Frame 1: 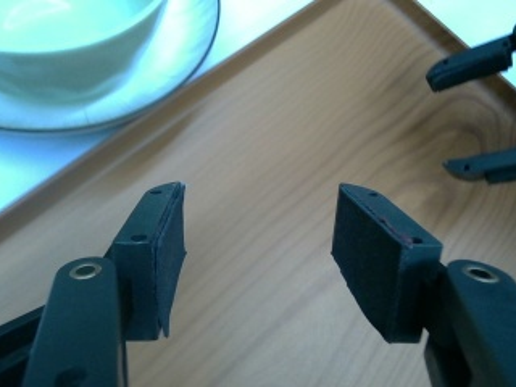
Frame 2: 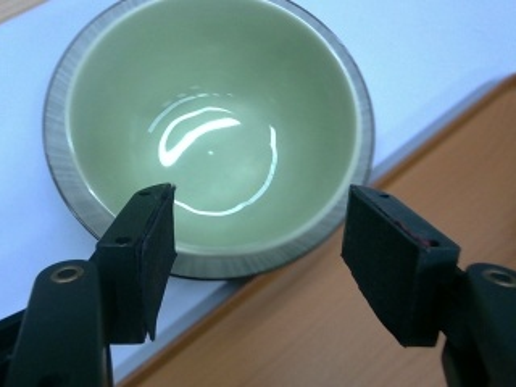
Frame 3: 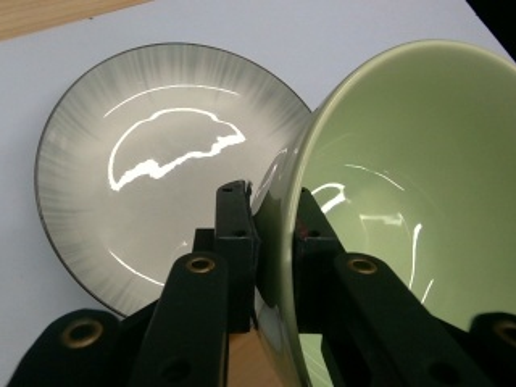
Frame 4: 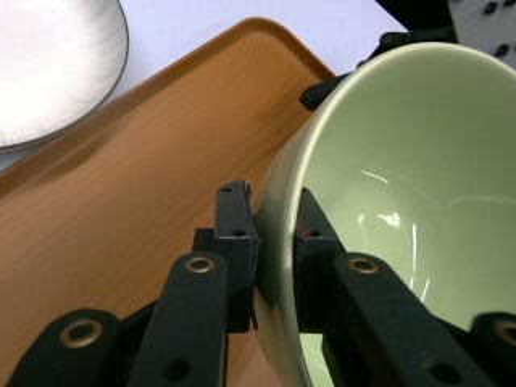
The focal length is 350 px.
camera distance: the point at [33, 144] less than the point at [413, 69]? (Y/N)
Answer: N
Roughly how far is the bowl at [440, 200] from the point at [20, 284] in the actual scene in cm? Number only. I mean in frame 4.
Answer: 22
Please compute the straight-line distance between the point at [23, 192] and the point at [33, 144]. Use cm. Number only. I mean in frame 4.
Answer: 3
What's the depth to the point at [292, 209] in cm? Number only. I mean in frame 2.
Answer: 20
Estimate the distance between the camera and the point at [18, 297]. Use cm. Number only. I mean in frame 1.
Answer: 14
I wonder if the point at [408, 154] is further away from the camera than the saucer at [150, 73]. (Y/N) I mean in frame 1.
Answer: Y
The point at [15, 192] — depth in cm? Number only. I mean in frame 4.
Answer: 18
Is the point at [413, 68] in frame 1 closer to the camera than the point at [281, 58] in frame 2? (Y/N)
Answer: N
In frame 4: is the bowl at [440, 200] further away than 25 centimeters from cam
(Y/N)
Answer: N
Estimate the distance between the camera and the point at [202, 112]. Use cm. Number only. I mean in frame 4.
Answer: 26
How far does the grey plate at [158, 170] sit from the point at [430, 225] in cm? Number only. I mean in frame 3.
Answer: 16
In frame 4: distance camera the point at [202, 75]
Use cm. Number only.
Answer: 27
